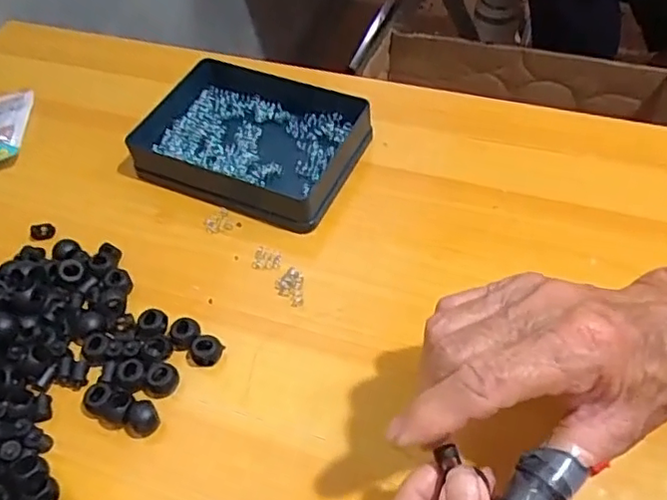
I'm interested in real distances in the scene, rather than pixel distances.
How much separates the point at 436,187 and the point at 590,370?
219 millimetres

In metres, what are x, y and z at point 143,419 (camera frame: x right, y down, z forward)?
(-0.101, 0.090, 0.318)

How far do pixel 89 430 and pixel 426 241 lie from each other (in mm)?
230

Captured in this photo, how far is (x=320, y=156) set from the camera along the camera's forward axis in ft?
1.425

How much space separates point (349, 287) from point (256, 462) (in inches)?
4.67

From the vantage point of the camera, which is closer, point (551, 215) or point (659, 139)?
point (551, 215)

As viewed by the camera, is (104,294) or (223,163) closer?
(104,294)

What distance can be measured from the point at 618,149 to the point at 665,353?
235 millimetres

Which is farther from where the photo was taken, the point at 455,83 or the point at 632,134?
the point at 455,83

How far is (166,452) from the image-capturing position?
12.61 inches

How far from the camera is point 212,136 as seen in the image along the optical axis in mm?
455

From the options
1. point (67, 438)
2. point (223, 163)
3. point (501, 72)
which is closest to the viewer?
point (67, 438)

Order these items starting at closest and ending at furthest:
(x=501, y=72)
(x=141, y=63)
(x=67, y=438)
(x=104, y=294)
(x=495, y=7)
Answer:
(x=67, y=438) → (x=104, y=294) → (x=141, y=63) → (x=501, y=72) → (x=495, y=7)

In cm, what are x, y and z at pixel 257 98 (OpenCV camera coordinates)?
(-6.0, -12.0, 47.6)

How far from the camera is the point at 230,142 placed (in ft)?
1.482

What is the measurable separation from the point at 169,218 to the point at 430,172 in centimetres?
18.6

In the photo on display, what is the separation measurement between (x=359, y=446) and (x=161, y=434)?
0.356 feet

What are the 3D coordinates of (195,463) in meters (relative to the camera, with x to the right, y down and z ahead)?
(-0.072, 0.113, 0.315)

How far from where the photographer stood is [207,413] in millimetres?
332

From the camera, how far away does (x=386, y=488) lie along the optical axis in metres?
0.297

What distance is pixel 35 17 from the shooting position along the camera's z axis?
2.190ft

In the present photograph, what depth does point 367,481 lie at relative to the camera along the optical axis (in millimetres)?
300

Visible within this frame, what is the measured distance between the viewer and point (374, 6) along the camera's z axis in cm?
153.6
